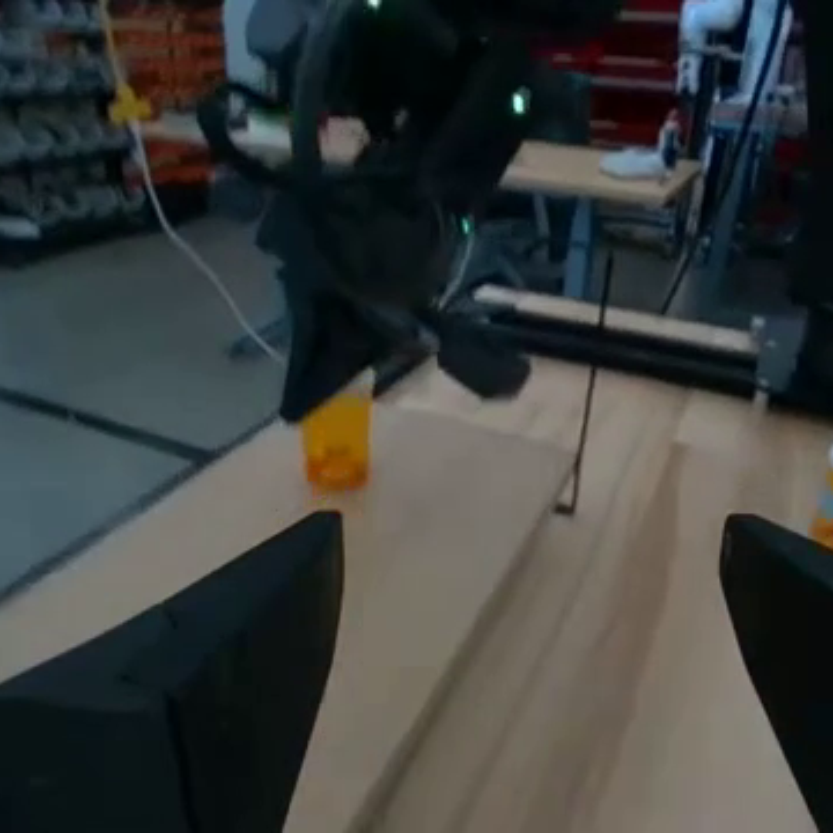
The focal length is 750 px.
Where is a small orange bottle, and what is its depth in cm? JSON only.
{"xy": [338, 440], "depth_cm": 43.4}
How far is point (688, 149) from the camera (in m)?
2.431
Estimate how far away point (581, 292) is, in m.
2.606
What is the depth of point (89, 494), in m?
1.943
